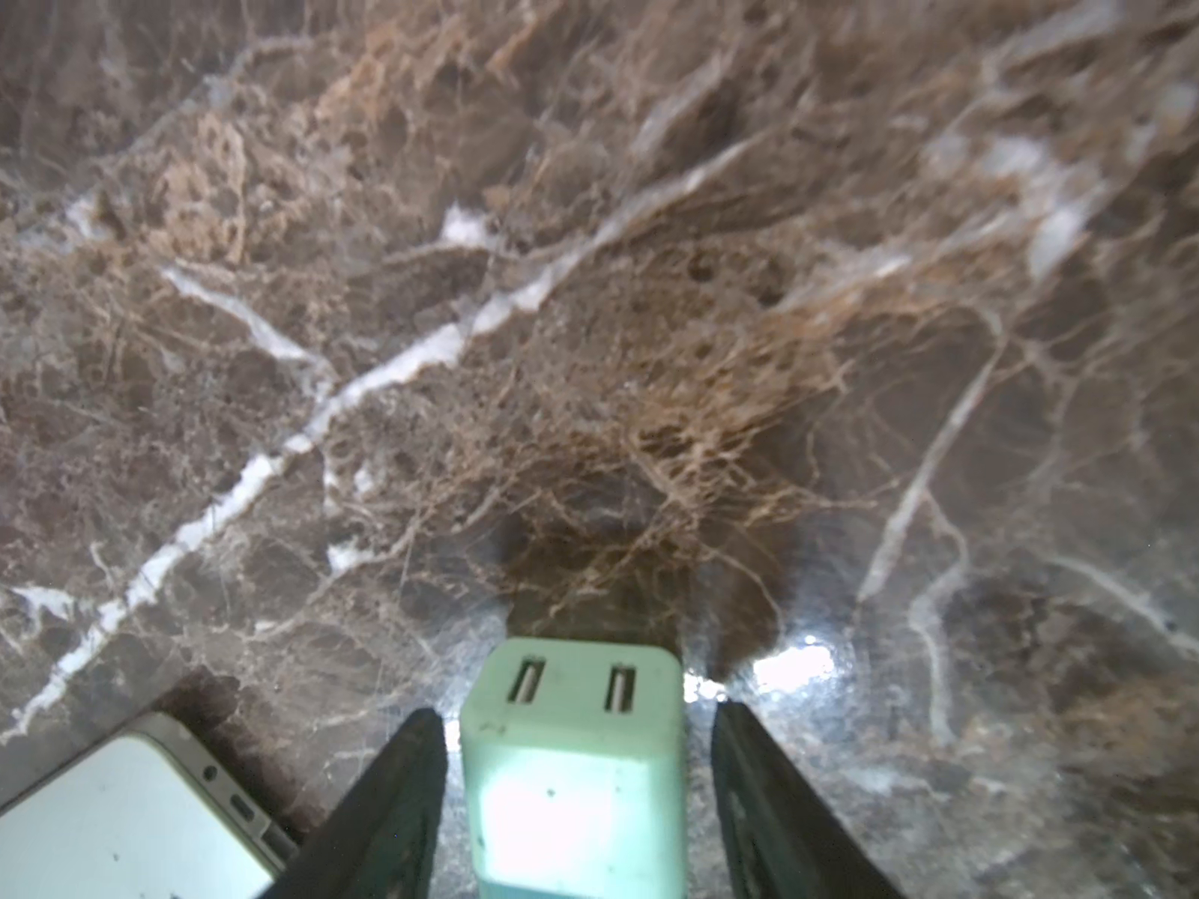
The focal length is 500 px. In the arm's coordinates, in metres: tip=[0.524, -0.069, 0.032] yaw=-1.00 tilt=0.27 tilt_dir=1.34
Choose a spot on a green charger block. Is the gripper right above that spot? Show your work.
Green charger block: pixel (574, 779)
Going straight down, the gripper lands at: (580, 732)
Gap right in the picture ~ 0.002 m
Gap up in the picture ~ 0.003 m
Picture right, in the arm's axes = (cos(yaw), sin(yaw)) = (cos(-1.00), sin(-1.00)) = (0.540, -0.841)
Picture up, in the arm's axes = (-sin(yaw), cos(yaw)) = (0.841, 0.540)
Move = gap right * picture right + gap up * picture up = 0.002 * (0.540, -0.841) + 0.003 * (0.841, 0.540) = (0.004, 0.000) m
Goal = tip + move = (0.524, -0.069) + (0.004, 0.000) = (0.528, -0.069) m
Length of the move = sqrt(0.004**2 + 0.000**2) = 0.004 m
Lined up (within 0.02 m)? 0.004 < 0.02, so yes
